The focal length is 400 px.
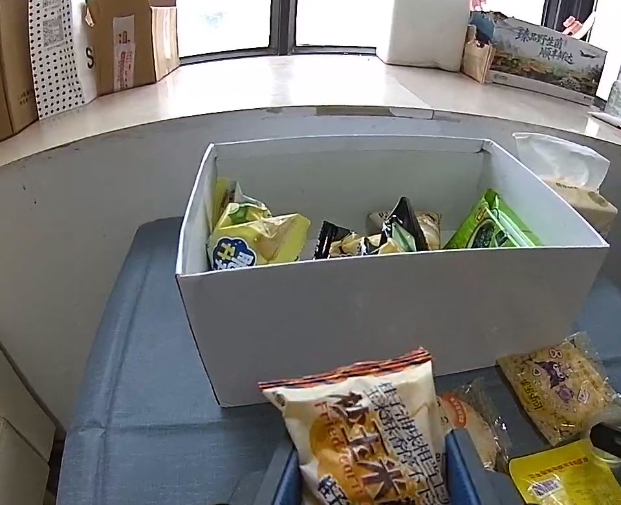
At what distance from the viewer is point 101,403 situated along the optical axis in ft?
0.890

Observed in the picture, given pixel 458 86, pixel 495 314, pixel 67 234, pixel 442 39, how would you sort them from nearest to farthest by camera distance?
1. pixel 495 314
2. pixel 67 234
3. pixel 458 86
4. pixel 442 39

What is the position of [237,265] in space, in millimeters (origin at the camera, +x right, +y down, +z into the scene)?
(-53, 8, 288)

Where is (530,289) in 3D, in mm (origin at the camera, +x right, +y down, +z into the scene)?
(148, 20, 239)

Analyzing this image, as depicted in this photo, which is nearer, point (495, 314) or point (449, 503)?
point (449, 503)

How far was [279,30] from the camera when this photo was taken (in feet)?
2.830

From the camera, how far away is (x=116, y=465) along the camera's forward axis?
228mm

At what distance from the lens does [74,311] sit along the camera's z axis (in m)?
0.563

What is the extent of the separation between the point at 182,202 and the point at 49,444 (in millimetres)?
656

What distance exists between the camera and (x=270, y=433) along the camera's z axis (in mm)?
251

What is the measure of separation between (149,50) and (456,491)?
2.642 ft

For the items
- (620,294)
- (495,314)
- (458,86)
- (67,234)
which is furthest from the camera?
(458,86)

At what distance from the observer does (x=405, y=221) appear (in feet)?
0.990

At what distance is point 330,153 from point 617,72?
0.811m

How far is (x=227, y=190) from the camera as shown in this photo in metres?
0.319

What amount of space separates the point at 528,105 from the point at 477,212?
363 mm

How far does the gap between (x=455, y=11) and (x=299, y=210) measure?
2.017ft

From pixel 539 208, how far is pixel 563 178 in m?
0.141

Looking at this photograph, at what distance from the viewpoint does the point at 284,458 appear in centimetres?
9.6

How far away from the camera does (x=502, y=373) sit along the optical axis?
0.919 feet

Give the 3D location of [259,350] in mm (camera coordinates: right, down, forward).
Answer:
(-32, 59, 238)

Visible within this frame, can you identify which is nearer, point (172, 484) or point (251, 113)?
point (172, 484)

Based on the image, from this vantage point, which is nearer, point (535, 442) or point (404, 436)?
point (404, 436)
